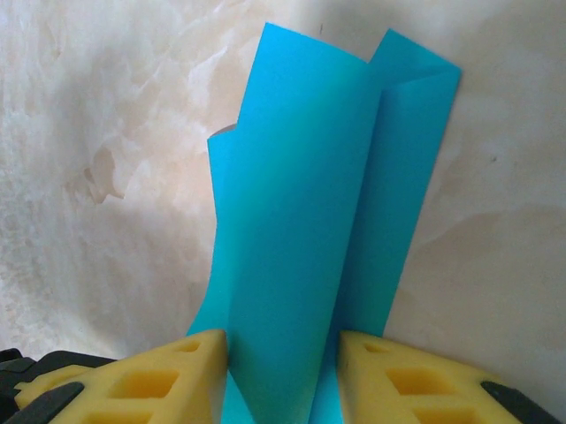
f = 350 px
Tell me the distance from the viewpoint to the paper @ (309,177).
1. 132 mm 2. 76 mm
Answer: 2
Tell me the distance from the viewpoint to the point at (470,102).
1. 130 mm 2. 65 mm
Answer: 2
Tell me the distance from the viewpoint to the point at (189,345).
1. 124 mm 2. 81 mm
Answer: 2
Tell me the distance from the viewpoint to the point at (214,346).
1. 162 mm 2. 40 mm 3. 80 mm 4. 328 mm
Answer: 3
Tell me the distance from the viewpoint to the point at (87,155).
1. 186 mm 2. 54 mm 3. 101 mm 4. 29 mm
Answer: 1
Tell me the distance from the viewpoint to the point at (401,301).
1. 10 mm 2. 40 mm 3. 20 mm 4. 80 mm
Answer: 4
